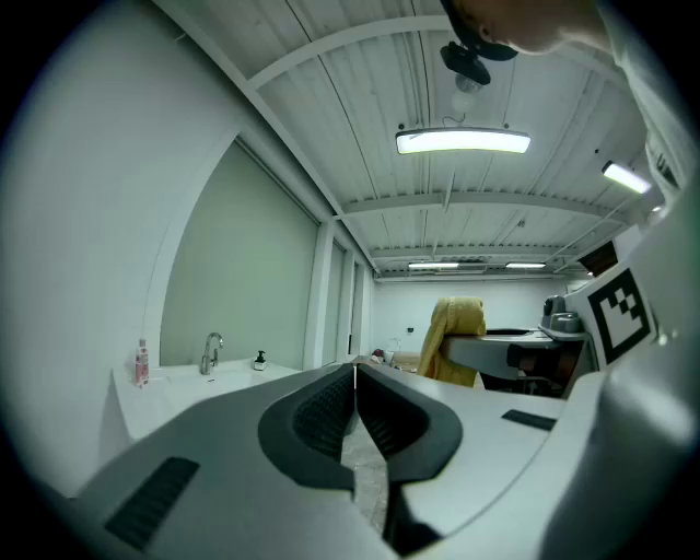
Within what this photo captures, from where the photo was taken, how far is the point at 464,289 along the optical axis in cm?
427.6

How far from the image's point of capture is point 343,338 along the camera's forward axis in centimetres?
293.6

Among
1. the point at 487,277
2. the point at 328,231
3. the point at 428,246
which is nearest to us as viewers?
the point at 328,231

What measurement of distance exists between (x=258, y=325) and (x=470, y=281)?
522.5 cm

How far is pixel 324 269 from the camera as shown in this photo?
7.404ft

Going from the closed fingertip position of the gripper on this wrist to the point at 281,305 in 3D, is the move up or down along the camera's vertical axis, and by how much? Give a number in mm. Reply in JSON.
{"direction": "down", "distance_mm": 197}

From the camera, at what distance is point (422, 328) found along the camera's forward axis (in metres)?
4.37

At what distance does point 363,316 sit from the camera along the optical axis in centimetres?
387.6

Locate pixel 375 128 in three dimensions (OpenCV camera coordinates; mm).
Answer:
(226, -1492, 1257)

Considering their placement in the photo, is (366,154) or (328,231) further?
(328,231)

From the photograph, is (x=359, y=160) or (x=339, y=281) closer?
(x=359, y=160)

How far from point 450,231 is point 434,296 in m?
2.20

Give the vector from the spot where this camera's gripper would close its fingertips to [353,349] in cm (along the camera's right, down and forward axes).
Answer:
(2.6, 146.3, 345.3)

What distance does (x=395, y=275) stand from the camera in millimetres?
4776

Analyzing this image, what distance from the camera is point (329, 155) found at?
1586 millimetres

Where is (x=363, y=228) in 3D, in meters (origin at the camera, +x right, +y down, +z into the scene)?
(0.213, -1.015, 3.014)

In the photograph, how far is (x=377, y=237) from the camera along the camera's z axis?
3.34 meters

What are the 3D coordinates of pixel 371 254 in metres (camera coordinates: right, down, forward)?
(0.450, -0.658, 3.864)

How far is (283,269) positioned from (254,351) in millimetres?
878

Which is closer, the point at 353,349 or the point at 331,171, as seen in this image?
the point at 331,171

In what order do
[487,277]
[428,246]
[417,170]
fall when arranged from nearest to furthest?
[417,170]
[428,246]
[487,277]

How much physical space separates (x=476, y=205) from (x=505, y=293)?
380.6 centimetres

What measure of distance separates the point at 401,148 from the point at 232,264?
1.70m

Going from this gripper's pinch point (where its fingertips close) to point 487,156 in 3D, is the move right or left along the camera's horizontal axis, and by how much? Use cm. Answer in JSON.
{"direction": "right", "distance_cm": 149.2}

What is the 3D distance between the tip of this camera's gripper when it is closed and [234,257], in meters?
1.42

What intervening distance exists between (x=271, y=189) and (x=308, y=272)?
111.4 cm

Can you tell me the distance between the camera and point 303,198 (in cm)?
188.5
